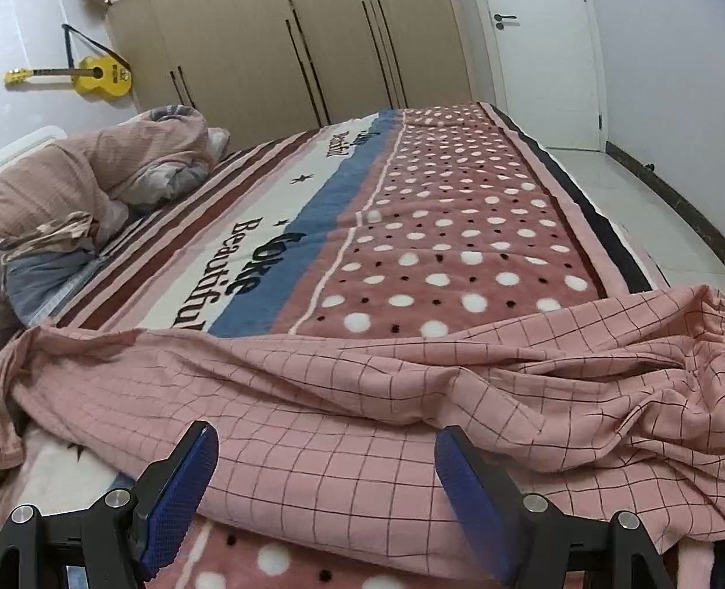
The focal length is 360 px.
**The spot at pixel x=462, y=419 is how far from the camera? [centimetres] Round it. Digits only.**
15

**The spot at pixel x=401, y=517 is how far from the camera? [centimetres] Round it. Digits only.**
12

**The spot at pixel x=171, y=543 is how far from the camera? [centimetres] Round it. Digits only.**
6

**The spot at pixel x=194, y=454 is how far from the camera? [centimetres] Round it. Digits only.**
9

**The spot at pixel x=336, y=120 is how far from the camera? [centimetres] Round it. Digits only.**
190

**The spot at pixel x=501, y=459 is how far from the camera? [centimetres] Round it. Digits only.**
14

